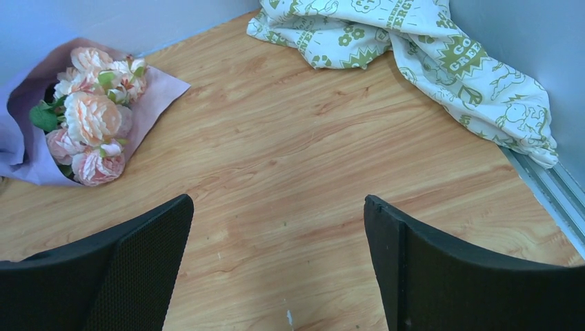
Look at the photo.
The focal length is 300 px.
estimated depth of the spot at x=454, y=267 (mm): 69
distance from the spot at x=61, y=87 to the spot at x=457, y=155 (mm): 546
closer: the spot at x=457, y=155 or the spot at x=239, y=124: spot at x=457, y=155
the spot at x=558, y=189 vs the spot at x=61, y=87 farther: spot at x=61, y=87
